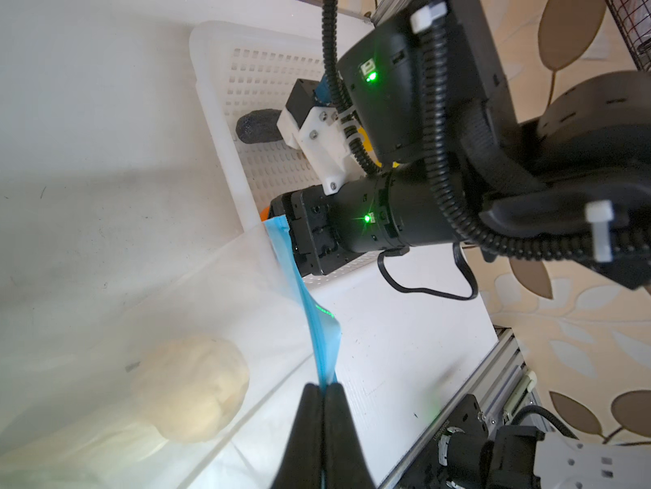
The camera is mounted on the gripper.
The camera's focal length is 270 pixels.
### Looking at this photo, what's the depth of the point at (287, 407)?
Around 30.5cm.

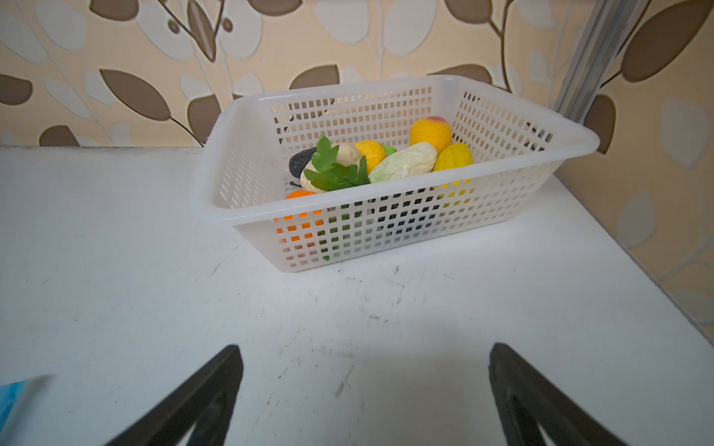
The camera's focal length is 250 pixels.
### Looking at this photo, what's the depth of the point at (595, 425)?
Around 6.2cm.

